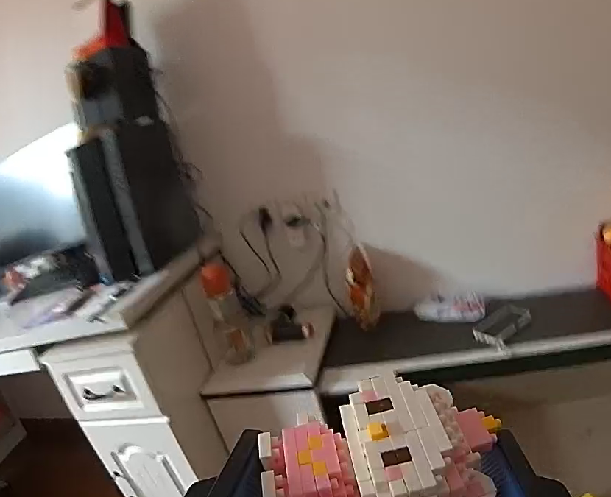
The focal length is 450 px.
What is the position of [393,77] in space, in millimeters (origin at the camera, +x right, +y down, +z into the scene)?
(216, -458, 1129)

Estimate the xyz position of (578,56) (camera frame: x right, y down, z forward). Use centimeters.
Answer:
(70.7, -56.0, 99.7)

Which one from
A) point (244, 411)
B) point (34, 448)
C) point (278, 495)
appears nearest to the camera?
point (278, 495)

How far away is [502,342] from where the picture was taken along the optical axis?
0.99 meters

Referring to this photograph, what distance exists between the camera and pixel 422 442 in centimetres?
8.7

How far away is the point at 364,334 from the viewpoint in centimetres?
120.5

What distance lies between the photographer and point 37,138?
1.39 m

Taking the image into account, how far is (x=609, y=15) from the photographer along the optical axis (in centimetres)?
93.9

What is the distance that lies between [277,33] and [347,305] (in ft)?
2.65

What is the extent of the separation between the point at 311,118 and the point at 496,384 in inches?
39.17

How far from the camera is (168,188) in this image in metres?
1.17

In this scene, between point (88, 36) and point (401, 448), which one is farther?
point (88, 36)

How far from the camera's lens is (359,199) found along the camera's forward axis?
48.70 inches

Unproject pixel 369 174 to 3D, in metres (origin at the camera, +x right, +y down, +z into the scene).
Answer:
(0.169, -0.203, 1.211)

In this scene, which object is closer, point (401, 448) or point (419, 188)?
point (401, 448)

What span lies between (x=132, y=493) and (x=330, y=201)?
0.97m

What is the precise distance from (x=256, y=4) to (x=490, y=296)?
3.530ft

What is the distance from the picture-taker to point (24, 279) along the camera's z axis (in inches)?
58.74

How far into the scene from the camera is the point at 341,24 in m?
1.12

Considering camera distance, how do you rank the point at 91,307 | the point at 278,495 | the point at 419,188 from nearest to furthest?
the point at 278,495 < the point at 91,307 < the point at 419,188

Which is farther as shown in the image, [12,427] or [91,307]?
[12,427]

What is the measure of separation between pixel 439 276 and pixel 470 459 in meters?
1.21

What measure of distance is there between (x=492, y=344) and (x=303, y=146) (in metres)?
0.71
